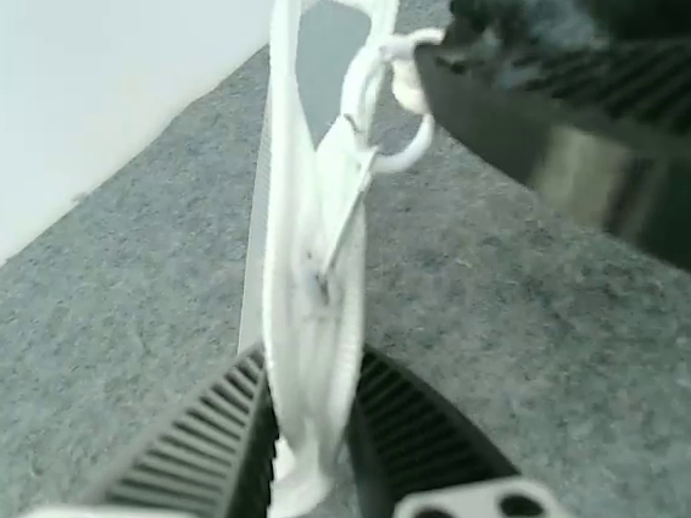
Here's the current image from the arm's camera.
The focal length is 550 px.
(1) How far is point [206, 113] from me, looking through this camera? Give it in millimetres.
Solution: 386 mm.
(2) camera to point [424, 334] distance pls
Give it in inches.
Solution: 10.1 in.
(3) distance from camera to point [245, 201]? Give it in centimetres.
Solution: 33.4 cm.
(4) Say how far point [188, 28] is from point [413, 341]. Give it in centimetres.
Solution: 30.3 cm.
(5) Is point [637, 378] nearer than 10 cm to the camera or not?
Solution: No.
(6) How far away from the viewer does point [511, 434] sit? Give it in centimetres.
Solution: 22.6 cm.
